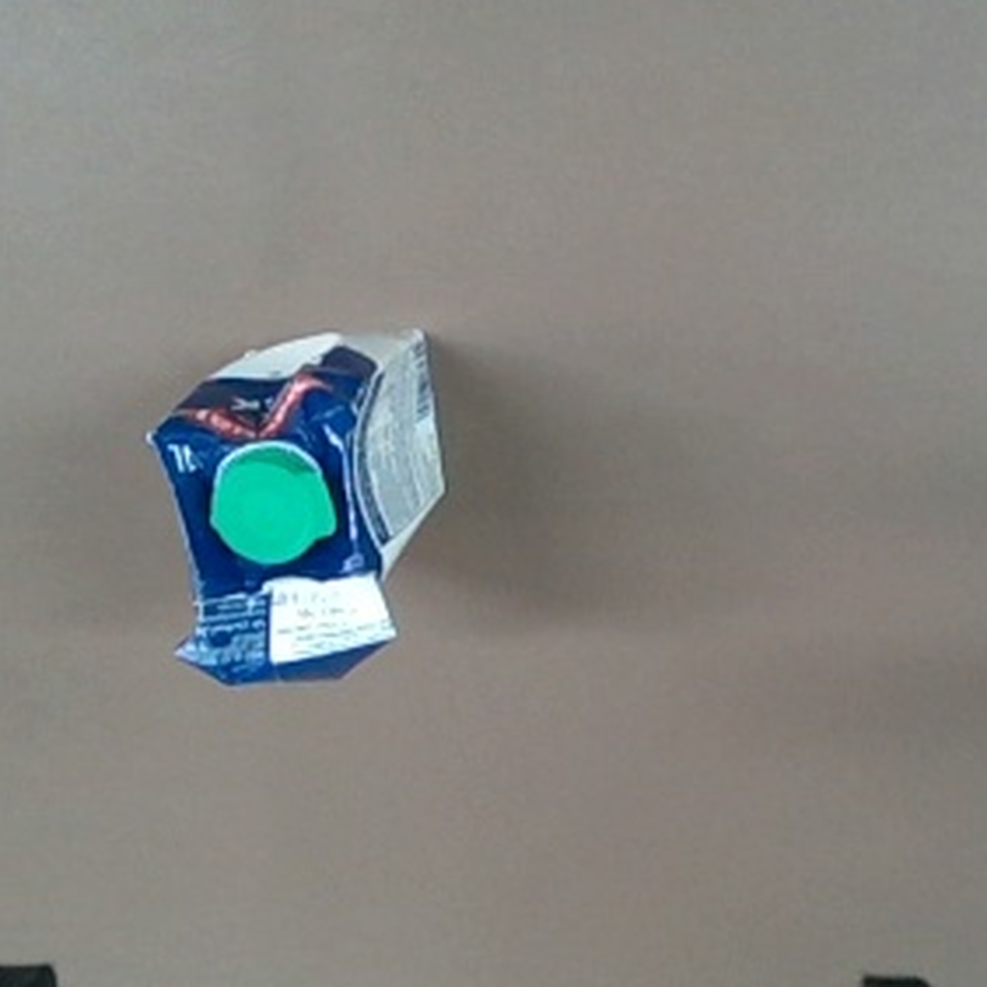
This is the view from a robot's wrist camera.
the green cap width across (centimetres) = 3
